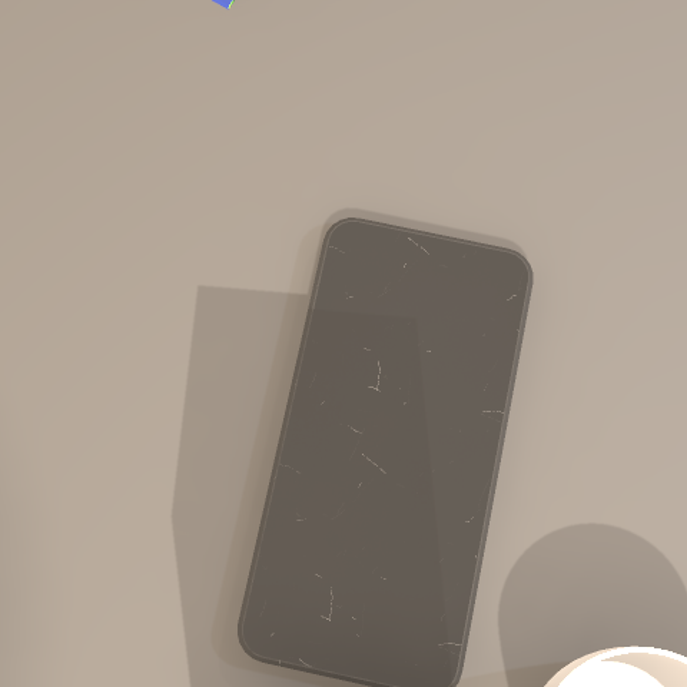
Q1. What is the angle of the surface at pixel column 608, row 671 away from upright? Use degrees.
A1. 90 degrees

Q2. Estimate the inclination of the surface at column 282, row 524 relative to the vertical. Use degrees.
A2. 90 degrees

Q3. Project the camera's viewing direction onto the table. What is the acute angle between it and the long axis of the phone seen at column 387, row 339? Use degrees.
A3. 9 degrees

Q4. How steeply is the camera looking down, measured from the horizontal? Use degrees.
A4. 78 degrees

